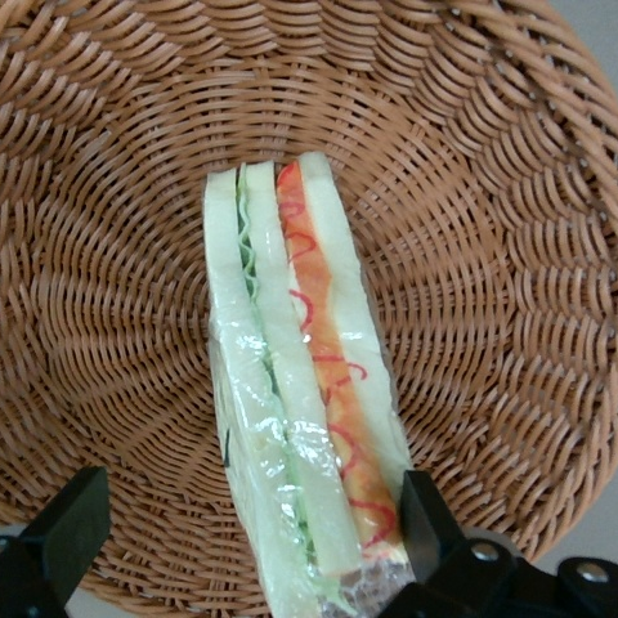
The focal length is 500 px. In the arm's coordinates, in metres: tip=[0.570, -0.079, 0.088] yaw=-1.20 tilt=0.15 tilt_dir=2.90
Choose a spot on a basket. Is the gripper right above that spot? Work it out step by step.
Basket: pixel (65, 128)
Where the gripper would land: (258, 475)
Gap right in the image: about -0.087 m
Gap up in the image: about 0.114 m
Image right, in the arm's axes = (cos(yaw), sin(yaw)) = (cos(-1.20), sin(-1.20)) = (0.362, -0.932)
Image up, in the arm's axes = (-sin(yaw), cos(yaw)) = (0.932, 0.362)
Move = gap right * image right + gap up * image up = -0.087 * (0.362, -0.932) + 0.114 * (0.932, 0.362) = (0.075, 0.122) m
Target = tip + move = (0.570, -0.079) + (0.075, 0.122) = (0.645, 0.043) m
Distance to move = sqrt(0.075^2 + 0.122^2) = 0.143 m
Lined up (within 0.02 m)? 0.143 >= 0.02, so no
